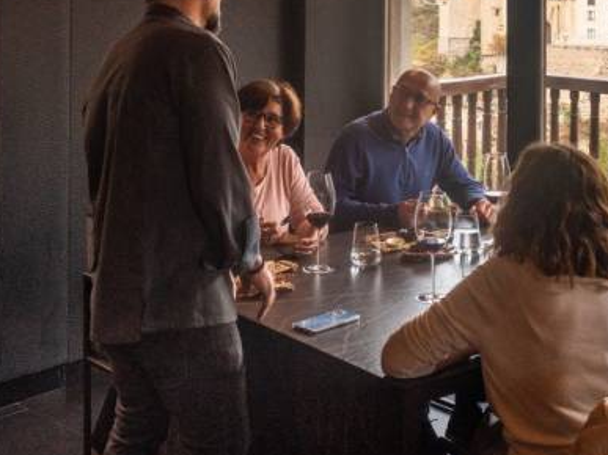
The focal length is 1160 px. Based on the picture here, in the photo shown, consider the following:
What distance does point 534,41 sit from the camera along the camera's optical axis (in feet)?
14.2

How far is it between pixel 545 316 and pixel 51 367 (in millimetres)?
2577

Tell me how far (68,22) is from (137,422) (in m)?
2.08

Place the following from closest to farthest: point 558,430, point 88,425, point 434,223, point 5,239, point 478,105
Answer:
point 558,430 < point 434,223 < point 88,425 < point 5,239 < point 478,105

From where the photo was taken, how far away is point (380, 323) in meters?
2.50

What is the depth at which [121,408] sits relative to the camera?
2.51 metres

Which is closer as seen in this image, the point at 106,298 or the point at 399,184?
the point at 106,298

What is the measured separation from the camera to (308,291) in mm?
2751

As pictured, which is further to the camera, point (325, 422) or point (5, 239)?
point (5, 239)

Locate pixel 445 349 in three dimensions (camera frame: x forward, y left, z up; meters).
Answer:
(2.15, -0.26, -0.22)

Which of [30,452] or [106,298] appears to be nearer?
[106,298]

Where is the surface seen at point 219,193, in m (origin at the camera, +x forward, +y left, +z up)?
(2.30, 0.17, 0.07)

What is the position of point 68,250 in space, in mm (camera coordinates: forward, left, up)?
(4253, 838, -79)

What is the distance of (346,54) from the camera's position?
493 centimetres

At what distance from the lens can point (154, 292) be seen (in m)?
2.33

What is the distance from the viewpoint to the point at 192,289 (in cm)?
234

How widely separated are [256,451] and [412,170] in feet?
5.00

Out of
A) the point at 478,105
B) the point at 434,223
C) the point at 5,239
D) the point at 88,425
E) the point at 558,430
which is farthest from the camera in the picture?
the point at 478,105

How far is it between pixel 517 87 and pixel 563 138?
1.97 ft

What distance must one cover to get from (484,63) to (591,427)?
10.2 feet

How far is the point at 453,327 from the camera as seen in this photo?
214 centimetres

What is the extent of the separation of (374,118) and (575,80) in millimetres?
993

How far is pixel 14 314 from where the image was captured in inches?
163
